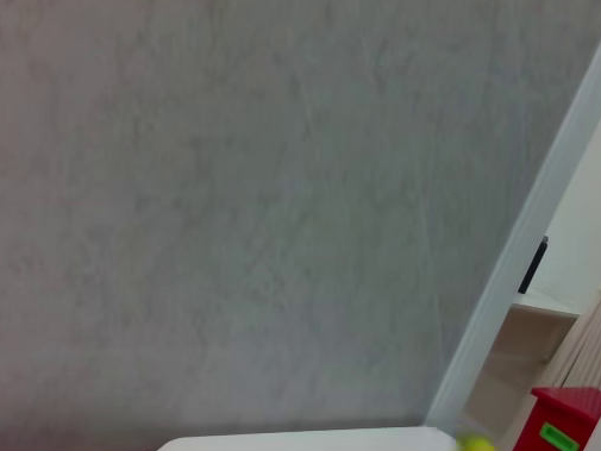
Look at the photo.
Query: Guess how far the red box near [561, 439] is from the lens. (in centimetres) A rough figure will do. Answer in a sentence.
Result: Its depth is about 166 cm.
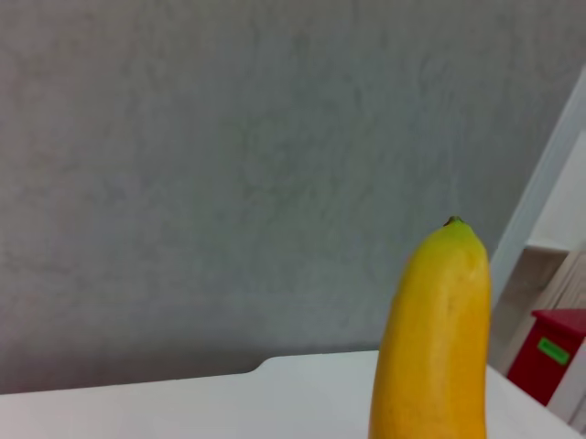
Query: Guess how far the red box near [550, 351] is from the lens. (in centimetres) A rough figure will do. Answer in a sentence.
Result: Its depth is about 166 cm.
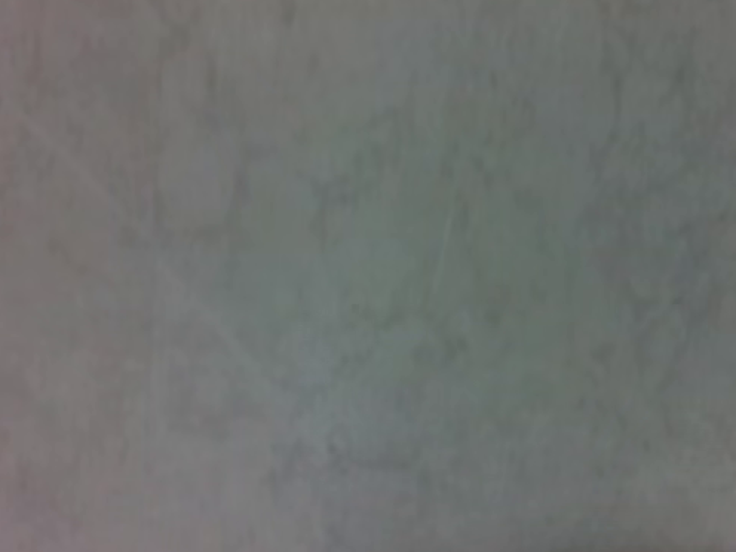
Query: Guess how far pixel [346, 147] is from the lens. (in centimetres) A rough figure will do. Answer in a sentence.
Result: Its depth is about 46 cm.
